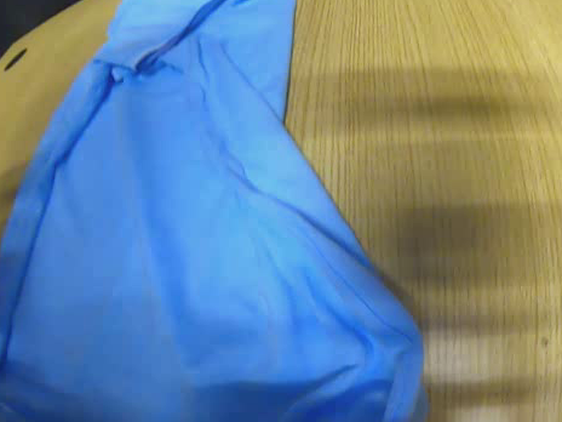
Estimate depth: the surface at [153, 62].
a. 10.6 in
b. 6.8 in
a
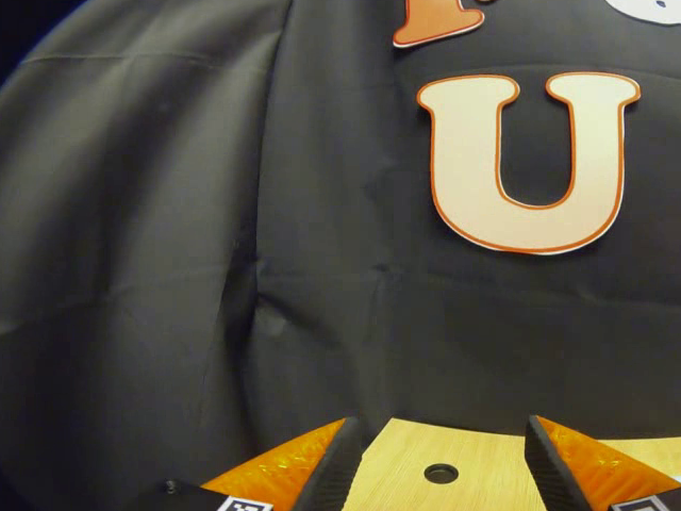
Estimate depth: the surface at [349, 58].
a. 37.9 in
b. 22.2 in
b
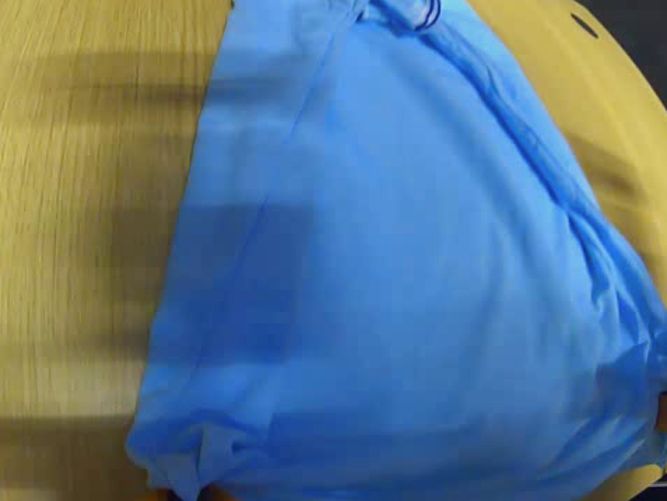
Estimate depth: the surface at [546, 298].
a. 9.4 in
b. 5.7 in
a
